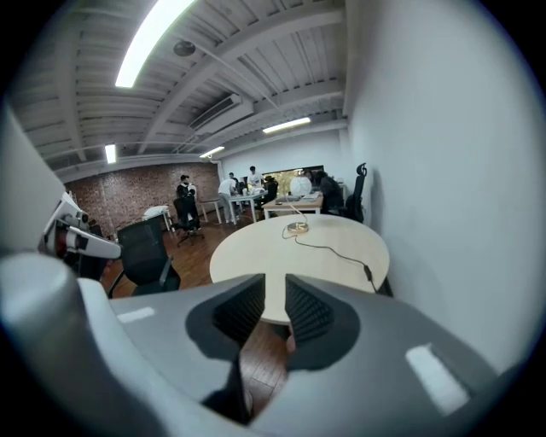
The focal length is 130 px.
Q1. Find a lamp and give the pixel. If something is missing from the image, reply 'unknown'.
A1. (299, 187)

